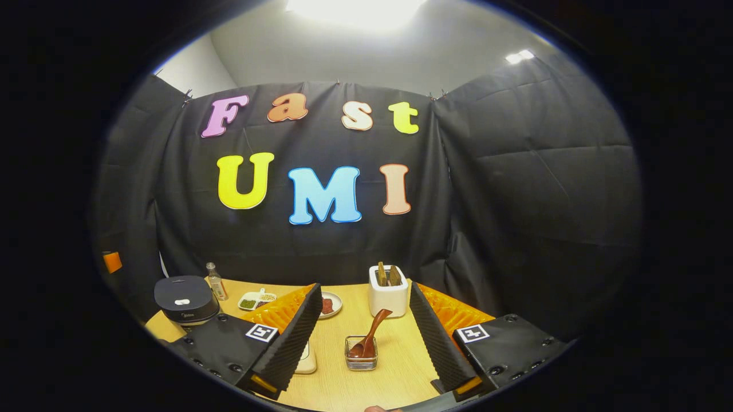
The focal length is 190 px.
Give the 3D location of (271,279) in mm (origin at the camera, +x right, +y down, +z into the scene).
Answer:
(-501, 409, 806)

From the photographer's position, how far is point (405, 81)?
114.1 cm

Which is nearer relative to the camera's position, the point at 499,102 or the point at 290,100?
the point at 499,102

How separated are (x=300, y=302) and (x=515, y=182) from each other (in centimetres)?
89.8

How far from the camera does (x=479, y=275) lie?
815mm

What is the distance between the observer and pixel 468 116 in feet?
2.734

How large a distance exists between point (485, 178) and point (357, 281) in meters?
0.920

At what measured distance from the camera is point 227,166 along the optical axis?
732 mm

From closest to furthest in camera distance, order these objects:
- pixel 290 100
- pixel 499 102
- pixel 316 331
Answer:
1. pixel 316 331
2. pixel 499 102
3. pixel 290 100

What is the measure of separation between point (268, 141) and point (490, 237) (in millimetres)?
1282

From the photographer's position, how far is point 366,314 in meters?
0.589

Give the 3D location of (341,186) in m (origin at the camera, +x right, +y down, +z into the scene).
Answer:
(-0.133, -0.136, 0.911)

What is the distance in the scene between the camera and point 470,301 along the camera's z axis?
789 millimetres

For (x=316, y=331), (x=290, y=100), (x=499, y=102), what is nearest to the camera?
(x=316, y=331)

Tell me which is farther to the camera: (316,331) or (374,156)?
(374,156)

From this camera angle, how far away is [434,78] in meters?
1.165

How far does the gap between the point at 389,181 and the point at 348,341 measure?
85.9 centimetres

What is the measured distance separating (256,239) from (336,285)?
0.496 m

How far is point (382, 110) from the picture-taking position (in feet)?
3.295

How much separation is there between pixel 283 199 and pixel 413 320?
2.710 feet

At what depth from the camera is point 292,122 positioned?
84.8cm

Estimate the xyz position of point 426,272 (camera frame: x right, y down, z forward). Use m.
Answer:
(0.355, 0.425, 1.015)

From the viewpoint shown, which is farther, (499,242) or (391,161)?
(391,161)
